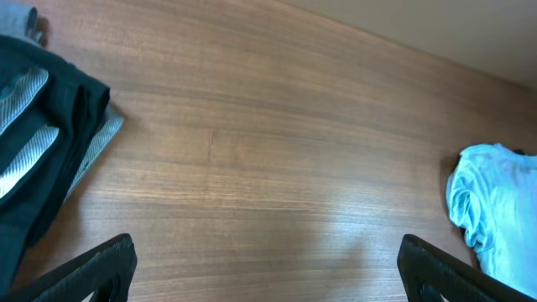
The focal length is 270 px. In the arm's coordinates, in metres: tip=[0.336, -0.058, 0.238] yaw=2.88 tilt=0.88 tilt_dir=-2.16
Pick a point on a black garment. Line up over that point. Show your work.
Black garment: at (71, 101)
Where the gripper would land: (187, 252)
Gap right in the image: about -0.123 m
Gap up in the image: about 0.123 m
Image right, in the arm's axes = (cos(yaw), sin(yaw)) = (cos(2.88), sin(2.88)) = (-0.966, 0.259)
Image up, in the arm's axes = (-sin(yaw), cos(yaw)) = (-0.259, -0.966)
Move = gap right * image right + gap up * image up = -0.123 * (-0.966, 0.259) + 0.123 * (-0.259, -0.966) = (0.087, -0.151) m
Goal = tip + move = (0.336, -0.058) + (0.087, -0.151) = (0.423, -0.209) m
Length of the move = sqrt(0.087^2 + (-0.151)^2) = 0.174 m
Lined up before moving (within 0.02 m)? 0.174 >= 0.02, so no
